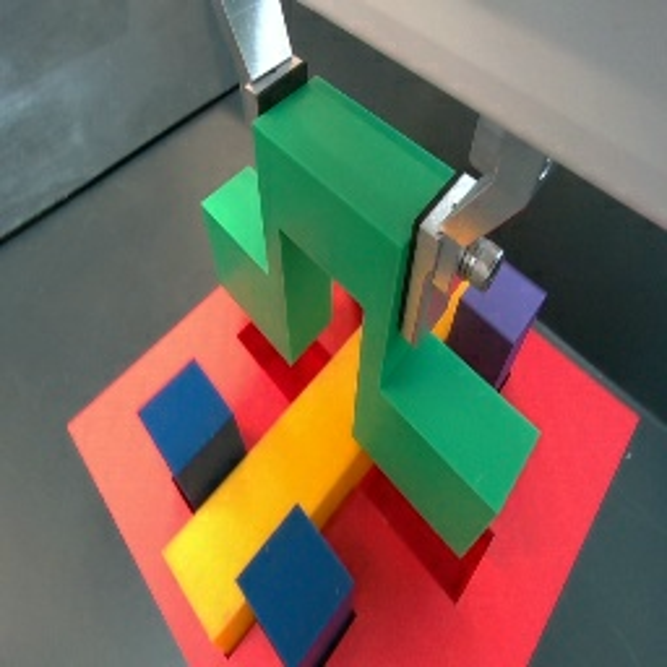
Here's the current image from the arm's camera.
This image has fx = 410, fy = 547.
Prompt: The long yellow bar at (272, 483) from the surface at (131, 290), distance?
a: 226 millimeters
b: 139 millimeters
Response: a

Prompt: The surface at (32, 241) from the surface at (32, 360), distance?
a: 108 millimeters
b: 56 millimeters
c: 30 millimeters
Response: a

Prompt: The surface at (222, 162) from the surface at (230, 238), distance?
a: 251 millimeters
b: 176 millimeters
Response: a

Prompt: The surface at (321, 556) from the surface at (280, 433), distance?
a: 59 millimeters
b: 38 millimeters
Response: a

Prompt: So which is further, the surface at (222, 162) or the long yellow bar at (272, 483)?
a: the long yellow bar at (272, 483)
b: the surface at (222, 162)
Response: b

